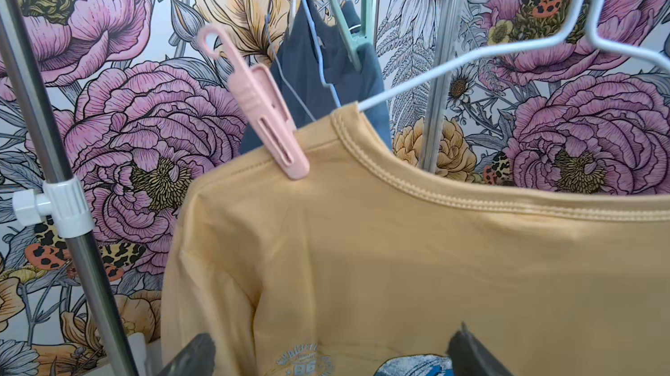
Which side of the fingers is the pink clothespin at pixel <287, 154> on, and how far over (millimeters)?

Left by 30 millimeters

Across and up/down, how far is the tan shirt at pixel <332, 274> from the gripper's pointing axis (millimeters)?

Left by 3 millimeters, down by 72 millimeters

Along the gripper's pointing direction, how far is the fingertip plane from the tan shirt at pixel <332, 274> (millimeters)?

Roughly 110 millimeters

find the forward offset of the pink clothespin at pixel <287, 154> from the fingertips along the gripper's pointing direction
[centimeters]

Roughly 10.8 centimeters

